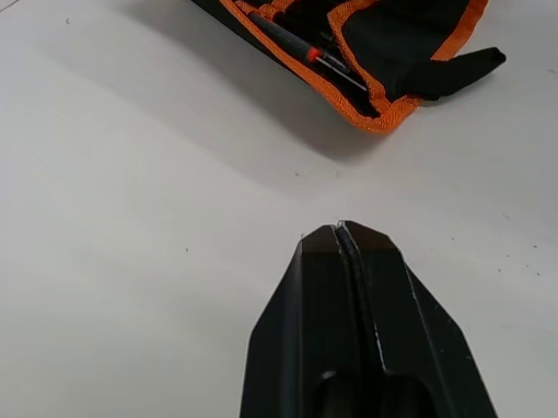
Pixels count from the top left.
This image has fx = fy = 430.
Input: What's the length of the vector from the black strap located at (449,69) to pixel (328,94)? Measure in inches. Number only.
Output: 2.8
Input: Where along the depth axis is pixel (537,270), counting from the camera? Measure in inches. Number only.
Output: 6.3
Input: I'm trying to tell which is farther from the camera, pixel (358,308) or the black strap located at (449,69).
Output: black strap located at (449,69)
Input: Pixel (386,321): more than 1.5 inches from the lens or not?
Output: Yes
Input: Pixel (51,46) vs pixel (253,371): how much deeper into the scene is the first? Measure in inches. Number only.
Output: 6.7
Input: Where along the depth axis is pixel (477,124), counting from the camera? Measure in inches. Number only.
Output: 7.9
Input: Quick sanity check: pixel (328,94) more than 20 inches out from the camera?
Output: No
